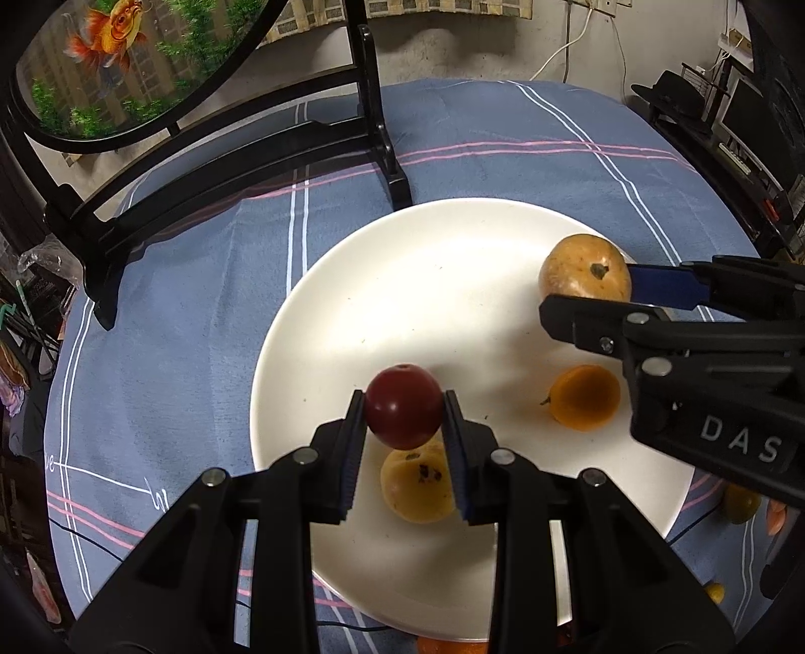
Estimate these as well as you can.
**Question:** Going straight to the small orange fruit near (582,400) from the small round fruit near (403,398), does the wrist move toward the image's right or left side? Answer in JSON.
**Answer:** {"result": "right"}

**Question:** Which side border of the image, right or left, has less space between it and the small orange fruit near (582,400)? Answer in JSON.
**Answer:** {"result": "right"}

